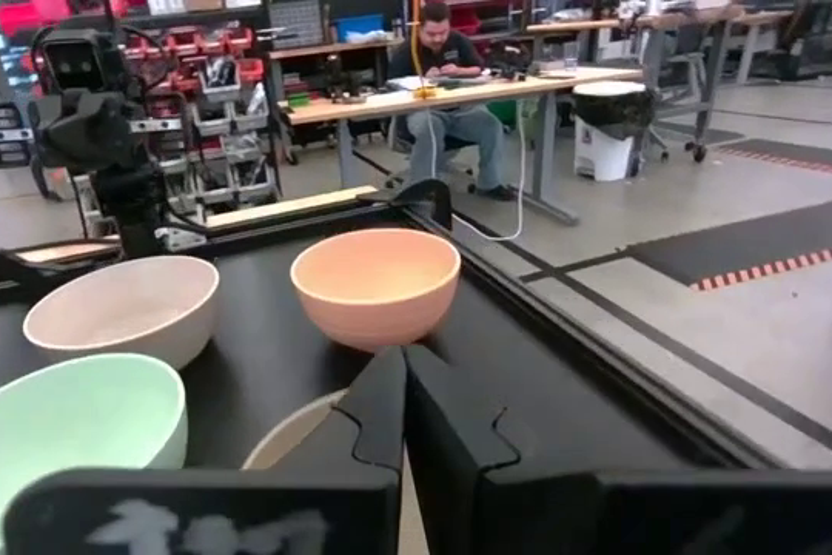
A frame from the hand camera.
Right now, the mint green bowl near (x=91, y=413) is 314 millimeters from the gripper tips.
